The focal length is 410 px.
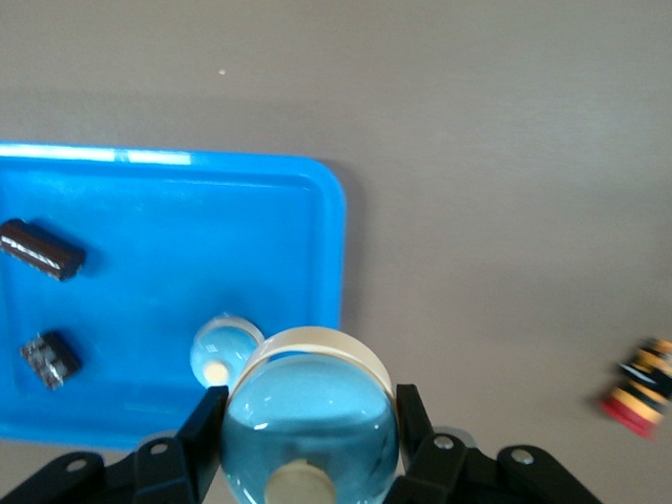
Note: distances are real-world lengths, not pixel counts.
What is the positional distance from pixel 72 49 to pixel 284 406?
348 millimetres

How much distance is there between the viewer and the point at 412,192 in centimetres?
32.8

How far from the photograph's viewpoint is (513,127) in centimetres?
31.2

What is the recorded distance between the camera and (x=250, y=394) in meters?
0.12

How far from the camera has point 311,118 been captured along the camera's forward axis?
320mm

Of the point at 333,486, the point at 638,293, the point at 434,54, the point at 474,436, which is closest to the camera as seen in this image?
the point at 333,486

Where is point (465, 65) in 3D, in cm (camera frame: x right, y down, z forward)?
(9.6, -14.2, 30.5)

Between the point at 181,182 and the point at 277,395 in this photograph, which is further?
the point at 181,182

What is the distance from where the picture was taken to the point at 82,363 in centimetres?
37.8

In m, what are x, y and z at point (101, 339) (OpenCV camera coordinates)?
(-0.219, 0.079, 0.372)

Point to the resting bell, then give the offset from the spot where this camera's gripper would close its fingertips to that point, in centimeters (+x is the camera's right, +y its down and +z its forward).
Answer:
(223, 349), offset (-8.2, 1.7, 16.4)

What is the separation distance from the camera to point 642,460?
0.36 meters

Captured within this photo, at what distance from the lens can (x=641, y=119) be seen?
30.5 centimetres

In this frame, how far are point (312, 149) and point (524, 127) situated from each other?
0.17 meters

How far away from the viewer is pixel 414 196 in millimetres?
328

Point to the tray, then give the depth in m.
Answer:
[159, 232], 0.345 m

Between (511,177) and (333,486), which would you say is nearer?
(333,486)

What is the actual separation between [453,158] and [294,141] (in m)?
0.13

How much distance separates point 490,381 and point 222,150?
0.997 ft
